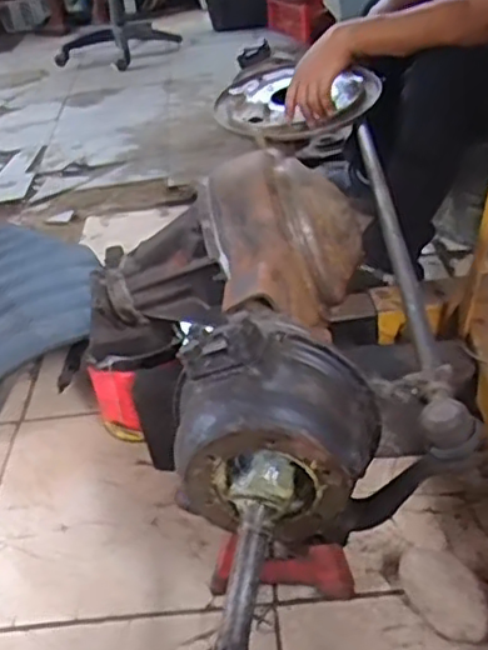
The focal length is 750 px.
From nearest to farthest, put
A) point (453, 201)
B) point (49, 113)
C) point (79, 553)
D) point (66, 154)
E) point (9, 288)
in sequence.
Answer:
point (79, 553), point (9, 288), point (453, 201), point (66, 154), point (49, 113)

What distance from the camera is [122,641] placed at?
906mm

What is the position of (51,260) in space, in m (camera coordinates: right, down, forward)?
(-0.370, -0.124, 1.434)

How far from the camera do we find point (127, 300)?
3.494 ft

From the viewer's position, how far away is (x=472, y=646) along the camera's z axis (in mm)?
847

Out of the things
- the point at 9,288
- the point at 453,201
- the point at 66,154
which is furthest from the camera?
the point at 66,154

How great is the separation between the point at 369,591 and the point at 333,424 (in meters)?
0.39

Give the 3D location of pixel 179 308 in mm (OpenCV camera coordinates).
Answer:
(-91, -24, 1051)

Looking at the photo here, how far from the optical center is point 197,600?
37.04 inches

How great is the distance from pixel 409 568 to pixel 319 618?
123mm

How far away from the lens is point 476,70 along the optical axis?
4.132 feet

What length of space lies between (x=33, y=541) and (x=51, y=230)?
39.91 inches

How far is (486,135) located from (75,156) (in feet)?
4.27

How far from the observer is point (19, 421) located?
4.174 feet

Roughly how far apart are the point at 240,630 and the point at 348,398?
0.22 meters

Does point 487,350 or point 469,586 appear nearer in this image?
point 469,586

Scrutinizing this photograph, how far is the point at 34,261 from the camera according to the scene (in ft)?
4.72

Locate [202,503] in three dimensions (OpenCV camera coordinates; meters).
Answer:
(-0.038, 0.161, 0.684)

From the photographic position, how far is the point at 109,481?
1.13 m

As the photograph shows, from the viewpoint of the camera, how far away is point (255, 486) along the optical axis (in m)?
0.66

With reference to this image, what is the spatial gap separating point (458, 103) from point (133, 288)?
2.256 ft

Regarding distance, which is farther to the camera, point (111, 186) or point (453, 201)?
point (111, 186)
